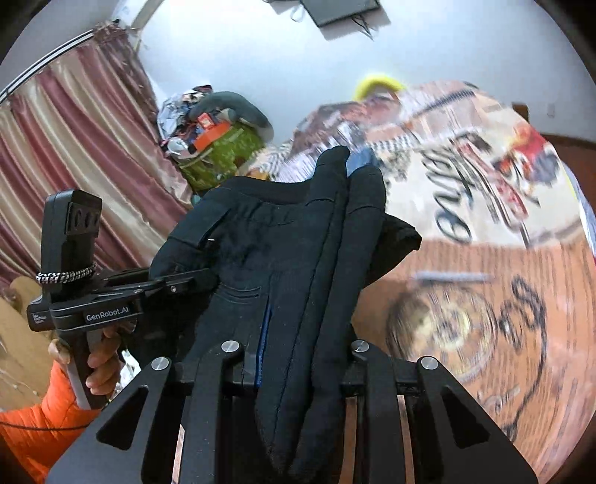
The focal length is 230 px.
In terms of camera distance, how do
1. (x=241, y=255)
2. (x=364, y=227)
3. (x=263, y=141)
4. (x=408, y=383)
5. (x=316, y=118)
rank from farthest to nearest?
(x=263, y=141)
(x=316, y=118)
(x=241, y=255)
(x=364, y=227)
(x=408, y=383)

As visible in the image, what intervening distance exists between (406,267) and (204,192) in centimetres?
188.0

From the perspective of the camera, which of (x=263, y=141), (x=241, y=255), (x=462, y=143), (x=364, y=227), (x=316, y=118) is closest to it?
(x=364, y=227)

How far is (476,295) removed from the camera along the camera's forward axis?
0.206m

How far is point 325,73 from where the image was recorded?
3.722ft

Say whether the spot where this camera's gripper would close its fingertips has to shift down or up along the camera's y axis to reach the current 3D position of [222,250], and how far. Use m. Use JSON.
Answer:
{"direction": "up", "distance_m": 0.034}

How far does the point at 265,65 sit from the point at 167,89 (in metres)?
1.038

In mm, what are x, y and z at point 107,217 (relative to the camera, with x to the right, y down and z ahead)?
(-1281, -202, 1213)

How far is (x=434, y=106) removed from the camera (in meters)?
0.431

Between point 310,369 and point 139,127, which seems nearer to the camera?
point 310,369

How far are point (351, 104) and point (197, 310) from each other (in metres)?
0.786

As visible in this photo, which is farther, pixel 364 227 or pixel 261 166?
pixel 261 166

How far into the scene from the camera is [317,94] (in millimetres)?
1282

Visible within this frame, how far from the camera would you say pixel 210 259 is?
193mm

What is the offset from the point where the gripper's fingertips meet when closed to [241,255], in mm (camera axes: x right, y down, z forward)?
(-44, -29, 65)

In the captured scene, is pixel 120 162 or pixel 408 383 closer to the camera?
pixel 408 383

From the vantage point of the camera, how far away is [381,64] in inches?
37.66

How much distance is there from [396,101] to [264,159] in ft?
2.206

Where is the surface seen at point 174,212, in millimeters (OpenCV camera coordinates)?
(-914, -274, 1625)

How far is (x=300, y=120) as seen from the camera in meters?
1.498

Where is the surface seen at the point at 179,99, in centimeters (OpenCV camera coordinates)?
(-90.0, -118.6, 141.7)

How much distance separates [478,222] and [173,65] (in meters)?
2.232

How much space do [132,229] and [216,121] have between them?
984 millimetres

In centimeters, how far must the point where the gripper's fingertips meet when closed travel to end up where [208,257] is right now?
10.1

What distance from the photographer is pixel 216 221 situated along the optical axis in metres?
0.196

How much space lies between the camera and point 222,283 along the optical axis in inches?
7.28

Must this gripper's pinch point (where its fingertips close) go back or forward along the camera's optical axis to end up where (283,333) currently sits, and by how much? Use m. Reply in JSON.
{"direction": "back", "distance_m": 0.045}
